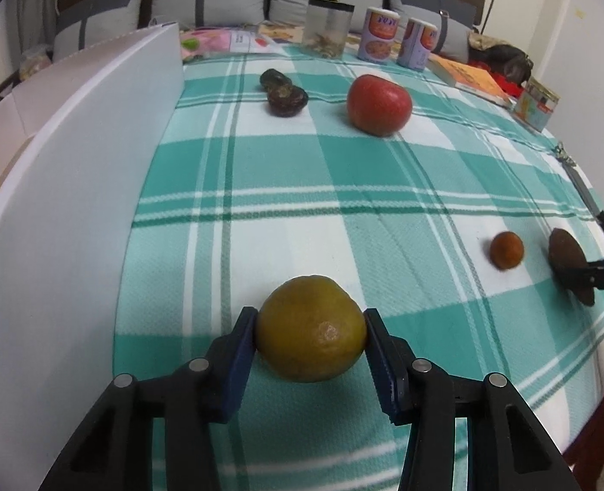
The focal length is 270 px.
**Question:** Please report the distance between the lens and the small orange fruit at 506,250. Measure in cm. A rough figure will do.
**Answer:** ~16 centimeters

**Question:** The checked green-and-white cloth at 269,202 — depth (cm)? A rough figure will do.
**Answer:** ~18 centimeters

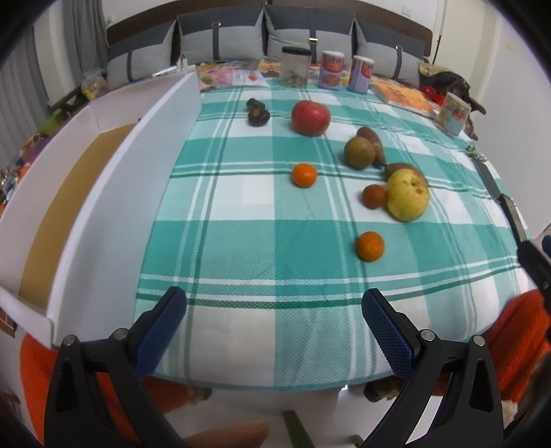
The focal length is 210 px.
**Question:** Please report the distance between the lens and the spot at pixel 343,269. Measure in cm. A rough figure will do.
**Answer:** ~21 centimeters

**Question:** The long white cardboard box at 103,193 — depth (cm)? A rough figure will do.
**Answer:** ~14 centimeters

